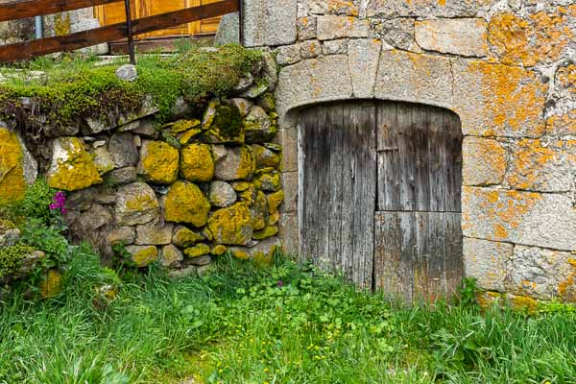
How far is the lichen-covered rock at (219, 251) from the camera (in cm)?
506.2
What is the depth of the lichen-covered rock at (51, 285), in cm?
393.8
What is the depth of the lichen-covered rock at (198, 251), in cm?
494.9
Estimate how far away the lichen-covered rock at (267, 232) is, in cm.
543.4
